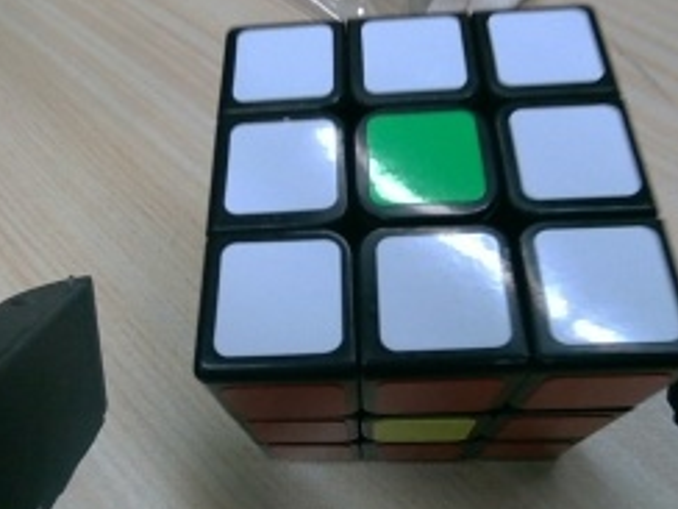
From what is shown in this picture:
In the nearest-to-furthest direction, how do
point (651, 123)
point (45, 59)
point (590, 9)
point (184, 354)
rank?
point (590, 9)
point (184, 354)
point (651, 123)
point (45, 59)

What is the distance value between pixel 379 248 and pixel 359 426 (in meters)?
0.03

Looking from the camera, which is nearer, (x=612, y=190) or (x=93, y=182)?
(x=612, y=190)

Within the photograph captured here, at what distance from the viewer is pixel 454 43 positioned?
88 mm

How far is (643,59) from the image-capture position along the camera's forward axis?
0.16 m

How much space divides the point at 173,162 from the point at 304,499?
87mm

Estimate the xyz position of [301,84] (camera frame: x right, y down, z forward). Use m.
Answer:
(-0.005, -0.024, 0.086)

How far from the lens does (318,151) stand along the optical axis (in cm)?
8.0

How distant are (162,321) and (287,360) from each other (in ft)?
0.24

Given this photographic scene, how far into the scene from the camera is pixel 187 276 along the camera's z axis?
0.450 ft

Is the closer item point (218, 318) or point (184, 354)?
point (218, 318)

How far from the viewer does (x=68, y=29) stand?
0.18m

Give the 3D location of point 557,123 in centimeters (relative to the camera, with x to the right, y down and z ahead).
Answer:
(2.9, -1.7, 8.0)

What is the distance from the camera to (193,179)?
150mm

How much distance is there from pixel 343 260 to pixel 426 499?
0.204ft

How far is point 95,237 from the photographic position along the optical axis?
14.4 cm

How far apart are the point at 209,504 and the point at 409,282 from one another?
0.07 meters

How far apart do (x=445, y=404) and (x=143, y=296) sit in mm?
82

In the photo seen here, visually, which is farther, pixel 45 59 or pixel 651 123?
pixel 45 59

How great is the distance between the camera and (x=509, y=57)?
8.6cm

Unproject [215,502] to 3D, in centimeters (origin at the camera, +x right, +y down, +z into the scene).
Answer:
(-2.4, 4.7, 11.4)

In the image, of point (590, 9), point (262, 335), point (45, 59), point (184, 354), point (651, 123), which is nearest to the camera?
point (262, 335)

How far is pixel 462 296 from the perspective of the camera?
6.9 cm
